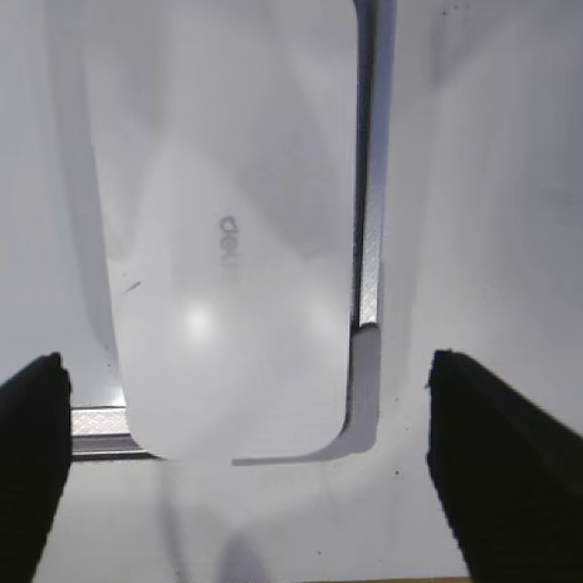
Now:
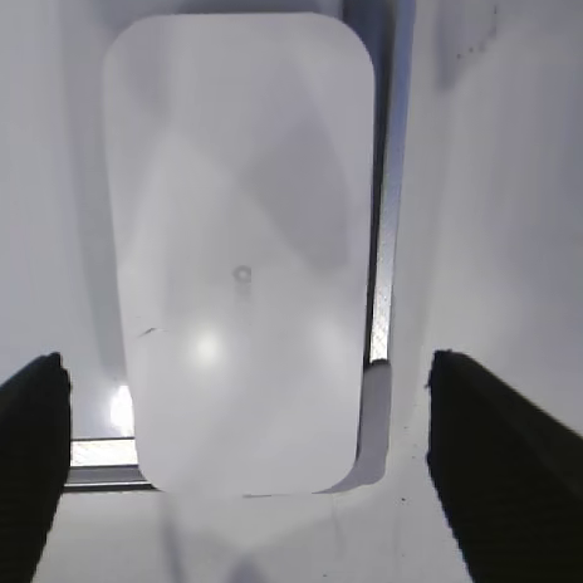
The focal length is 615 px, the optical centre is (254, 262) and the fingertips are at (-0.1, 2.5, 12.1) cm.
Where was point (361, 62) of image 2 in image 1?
[344, 13]
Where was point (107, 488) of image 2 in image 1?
[100, 457]
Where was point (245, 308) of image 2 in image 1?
[232, 284]
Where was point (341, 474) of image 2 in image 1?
[329, 437]
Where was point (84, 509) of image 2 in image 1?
[81, 480]
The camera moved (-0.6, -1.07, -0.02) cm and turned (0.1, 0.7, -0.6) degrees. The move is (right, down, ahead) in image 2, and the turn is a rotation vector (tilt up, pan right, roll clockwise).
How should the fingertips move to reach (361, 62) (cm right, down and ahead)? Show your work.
In image 1: (344, 13)
Lens distortion: small
Corrected for the turn = (344, 13) rotated by (-0.1, -0.7, 0.6) degrees = (339, 16)
Parallax in y = 16 - 62 = -46 px
Pixels from centre = 16 - 262 = -246 px
Depth = (focal length · move down - pixels from centre · move ahead) / parallax = (615 · (-1.07) - (-246) · (-0.02)) / (-46) = (-658.05 - 4.92) / (-46) = -662.97 / (-46) = 14.4 cm
Right of the camera = (x - centre x) · depth / focal length = (361 - 254) · 14.4 / 615 = 2.5 cm
Down from the camera = (y - centre y) · depth / focal length = (62 - 262) · 14.4 / 615 = -4.7 cm
Offset = (right, down, depth) - fingertips = (2.5, -4.7, 14.4) - (-0.1, 2.5, 12.1) = (2.6, -7.2, 2.3) cm
Between the fingers? no
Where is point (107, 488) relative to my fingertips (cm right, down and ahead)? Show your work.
In image 1: (100, 457)
Lens distortion: small
Corrected for the turn = (100, 457) rotated by (-0.1, -0.7, 0.6) degrees = (90, 457)
Parallax in y = 457 - 488 = -31 px
Pixels from centre = 457 - 262 = 195 px
Depth = (focal length · move down - pixels from centre · move ahead) / parallax = (615 · (-1.07) - 195 · (-0.02)) / (-31) = (-658.05 - (-3.9)) / (-31) = -654.15 / (-31) = 21.1 cm
Right of the camera = (x - centre x) · depth / focal length = (107 - 254) · 21.1 / 615 = -5.0 cm
Down from the camera = (y - centre y) · depth / focal length = (488 - 262) · 21.1 / 615 = 7.8 cm
Offset = (right, down, depth) - fingertips = (-5.0, 7.8, 21.1) - (-0.1, 2.5, 12.1) = (-4.9, 5.3, 9.0) cm
Between the fingers? no
